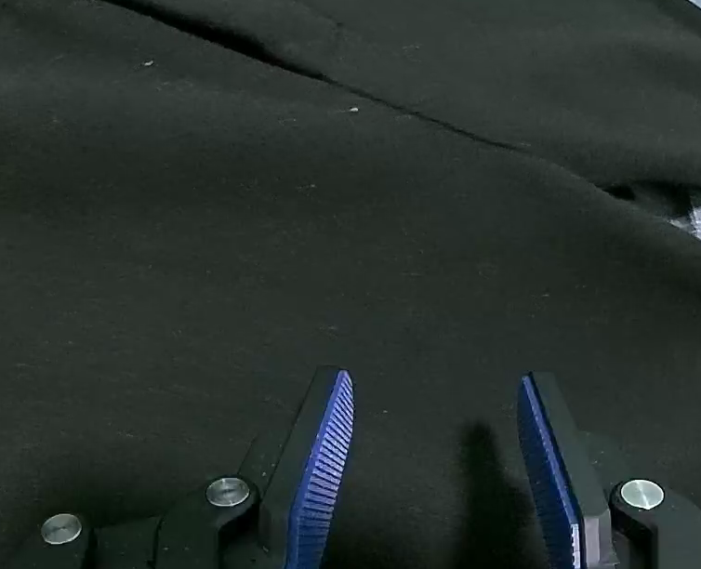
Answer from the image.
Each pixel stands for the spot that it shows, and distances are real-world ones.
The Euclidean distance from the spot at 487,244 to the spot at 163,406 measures ten centimetres.
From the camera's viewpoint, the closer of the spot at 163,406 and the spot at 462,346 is the spot at 163,406.
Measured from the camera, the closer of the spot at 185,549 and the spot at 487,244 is the spot at 185,549.
